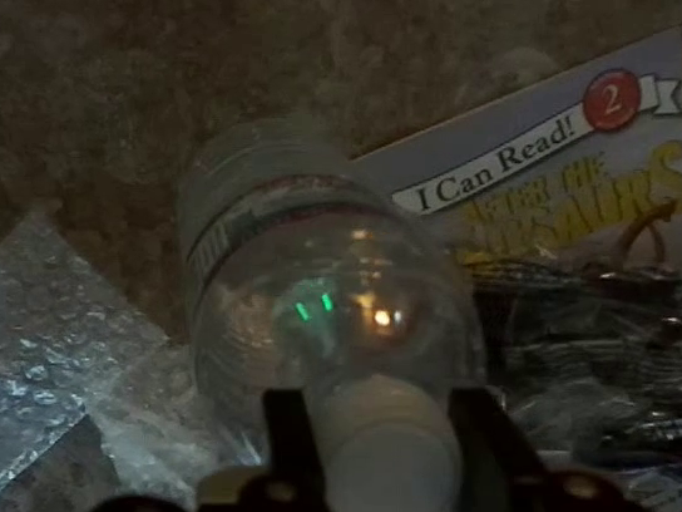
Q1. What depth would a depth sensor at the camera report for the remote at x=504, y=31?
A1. No remote visible.

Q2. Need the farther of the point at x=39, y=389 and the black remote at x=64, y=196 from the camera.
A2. No black remote in this image.

